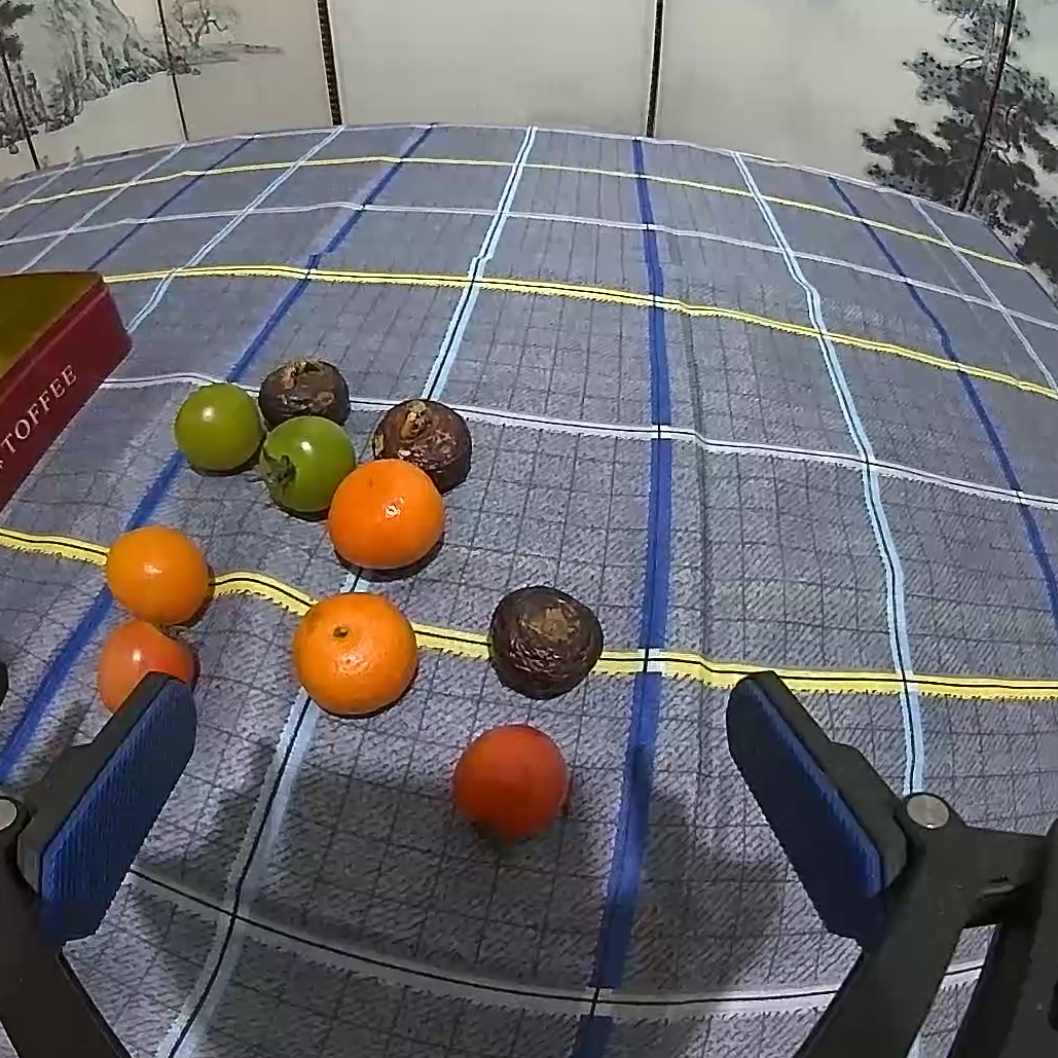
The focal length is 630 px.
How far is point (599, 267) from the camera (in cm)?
36.2
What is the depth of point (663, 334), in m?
0.315
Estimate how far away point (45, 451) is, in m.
0.279
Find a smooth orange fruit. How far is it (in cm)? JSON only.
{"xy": [155, 575], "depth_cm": 19.7}
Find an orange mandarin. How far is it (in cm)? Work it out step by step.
Position in the image: (387, 513)
Edge pixels: (327, 515), (444, 515)
Size in pixels = 444 − 327 = 117 px
Real size ≈ 4.0 cm
Distance from the camera = focal length × real size ÷ size in pixels = 630 × 4.0 ÷ 117 = 21.5 cm
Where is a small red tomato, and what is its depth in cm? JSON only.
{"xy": [510, 780], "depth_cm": 15.1}
